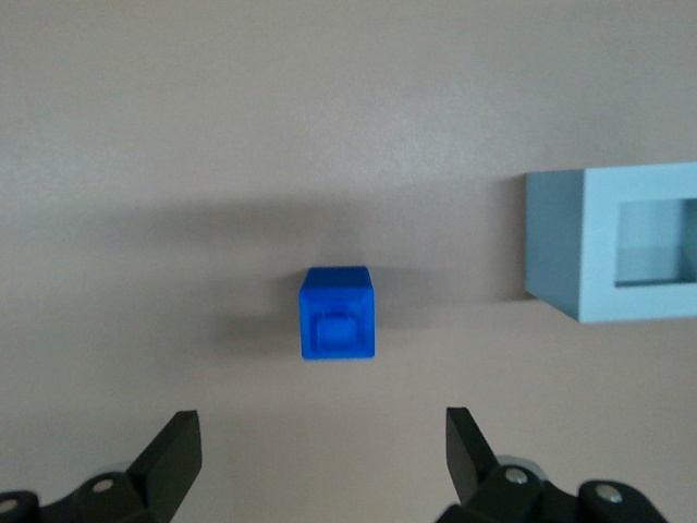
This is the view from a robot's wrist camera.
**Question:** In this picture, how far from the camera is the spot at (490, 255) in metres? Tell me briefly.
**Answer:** Around 0.316 m.

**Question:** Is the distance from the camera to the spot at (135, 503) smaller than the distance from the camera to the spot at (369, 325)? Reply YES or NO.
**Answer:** YES

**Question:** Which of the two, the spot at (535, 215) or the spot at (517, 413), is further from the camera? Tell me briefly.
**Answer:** The spot at (517, 413) is further.

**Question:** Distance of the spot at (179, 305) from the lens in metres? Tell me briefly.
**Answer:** Maybe 0.319 m.

